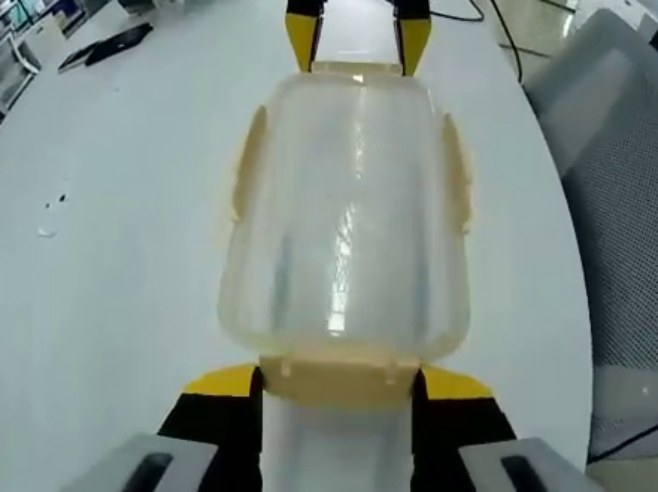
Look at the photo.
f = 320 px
Out of the round white table located at (91, 242) and the spot at (446, 364), which is closer in?
Answer: The spot at (446, 364).
